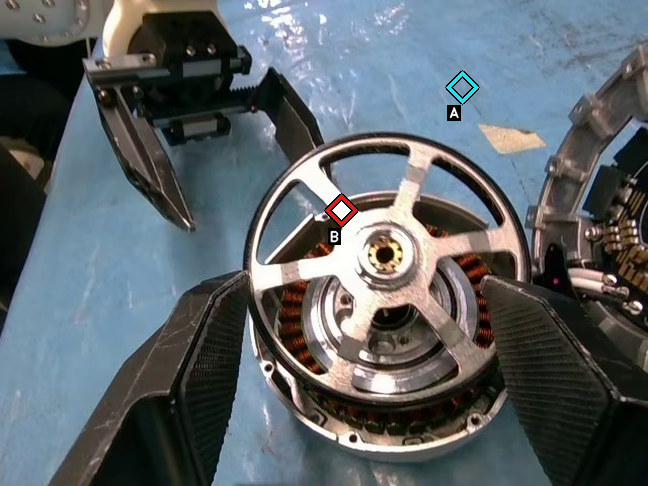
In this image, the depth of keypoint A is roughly 9.6 in.
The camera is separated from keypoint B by 4.8 in.
